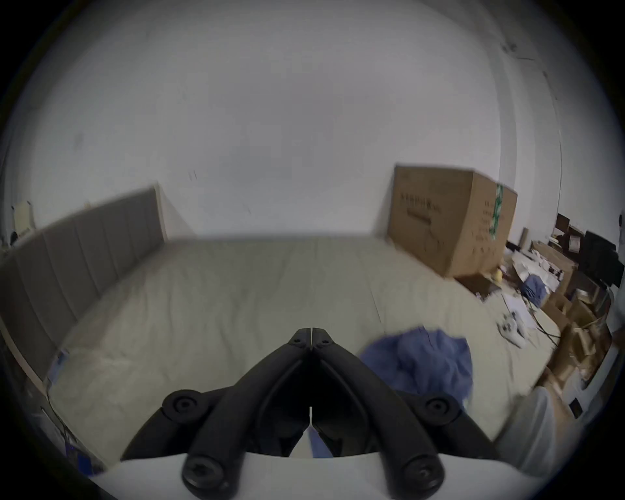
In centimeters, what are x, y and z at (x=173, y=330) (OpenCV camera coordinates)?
(-39.6, 22.8, 39.8)

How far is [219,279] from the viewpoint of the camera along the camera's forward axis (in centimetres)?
68.7

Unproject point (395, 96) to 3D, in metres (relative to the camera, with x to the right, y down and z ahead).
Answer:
(0.563, -1.048, 0.881)

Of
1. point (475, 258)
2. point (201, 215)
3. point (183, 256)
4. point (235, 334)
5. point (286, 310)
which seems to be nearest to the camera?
point (235, 334)

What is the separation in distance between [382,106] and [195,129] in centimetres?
116.9

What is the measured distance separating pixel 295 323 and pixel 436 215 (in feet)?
2.510

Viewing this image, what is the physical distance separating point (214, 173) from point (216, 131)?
25.2 centimetres

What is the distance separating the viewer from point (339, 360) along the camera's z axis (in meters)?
0.075

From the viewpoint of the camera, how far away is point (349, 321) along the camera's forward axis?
502mm

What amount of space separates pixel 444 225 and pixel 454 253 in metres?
0.134

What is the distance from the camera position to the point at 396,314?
0.521 metres

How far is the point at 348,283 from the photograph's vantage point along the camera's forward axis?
69.9 centimetres

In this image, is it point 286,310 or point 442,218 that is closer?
point 286,310

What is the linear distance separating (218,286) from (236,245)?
468 millimetres

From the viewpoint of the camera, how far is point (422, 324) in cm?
47.1

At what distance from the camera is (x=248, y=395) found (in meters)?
0.051

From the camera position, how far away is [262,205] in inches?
40.89

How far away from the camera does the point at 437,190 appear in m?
0.708

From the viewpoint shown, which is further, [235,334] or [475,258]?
[475,258]

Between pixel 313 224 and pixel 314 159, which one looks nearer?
pixel 314 159

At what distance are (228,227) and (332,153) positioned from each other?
76.6 cm

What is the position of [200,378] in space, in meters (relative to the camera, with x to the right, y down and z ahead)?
(-0.242, 0.275, 0.287)

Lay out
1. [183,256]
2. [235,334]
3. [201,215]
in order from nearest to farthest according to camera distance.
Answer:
1. [235,334]
2. [183,256]
3. [201,215]
